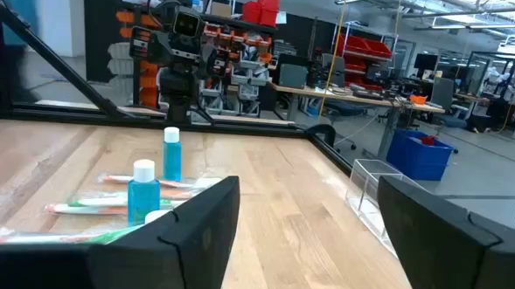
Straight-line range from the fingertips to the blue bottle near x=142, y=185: 279 mm.
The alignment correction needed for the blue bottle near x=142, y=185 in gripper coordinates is 172 mm left and 110 mm down.
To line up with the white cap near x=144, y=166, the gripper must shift left.
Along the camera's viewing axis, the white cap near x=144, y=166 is 322 mm out.
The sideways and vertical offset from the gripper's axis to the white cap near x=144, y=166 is 167 mm left and 87 mm down.
